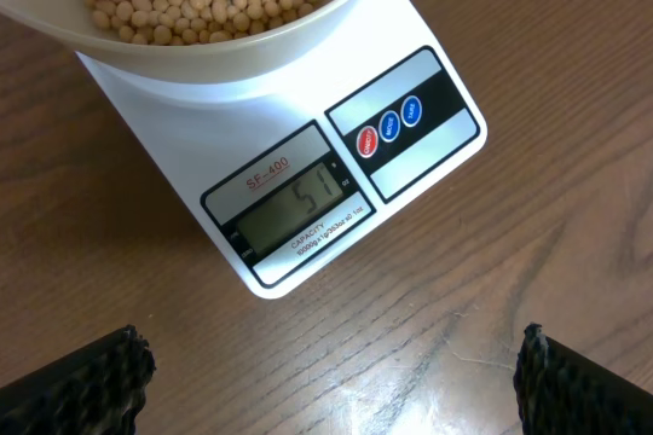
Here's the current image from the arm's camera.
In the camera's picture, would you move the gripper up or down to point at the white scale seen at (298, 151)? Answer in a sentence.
To point straight at the white scale seen at (298, 151), the robot's hand shifts in its camera picture up.
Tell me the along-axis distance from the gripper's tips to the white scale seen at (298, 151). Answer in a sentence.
Measured along the approach axis, the fingertips are short of the white scale seen at (298, 151) by 116 mm.
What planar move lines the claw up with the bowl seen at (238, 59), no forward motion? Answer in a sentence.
In the plane at right angles to the fingers, the tool must move to align with the bowl seen at (238, 59) by 29 mm to the left and 63 mm up.
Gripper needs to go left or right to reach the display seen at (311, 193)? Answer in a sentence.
Measured against the claw, the display seen at (311, 193) lies left.
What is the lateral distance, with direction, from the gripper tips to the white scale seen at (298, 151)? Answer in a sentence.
The left-right offset of the white scale seen at (298, 151) with respect to the end effector is 18 mm to the left.
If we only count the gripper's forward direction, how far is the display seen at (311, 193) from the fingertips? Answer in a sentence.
The gripper's remaining advance to be level with the display seen at (311, 193) is 109 mm.
